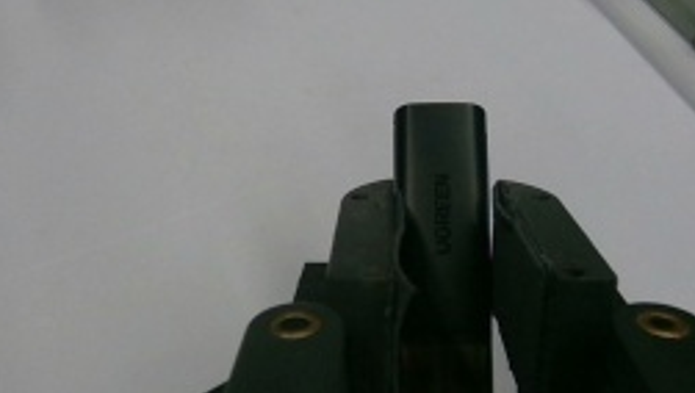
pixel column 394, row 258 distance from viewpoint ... 7.6cm.
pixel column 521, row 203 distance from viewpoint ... 9.1cm.
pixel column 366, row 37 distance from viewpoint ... 21.9cm.
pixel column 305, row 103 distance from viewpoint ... 20.2cm.
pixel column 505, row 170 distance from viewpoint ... 18.7cm.
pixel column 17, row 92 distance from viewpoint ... 20.6cm.
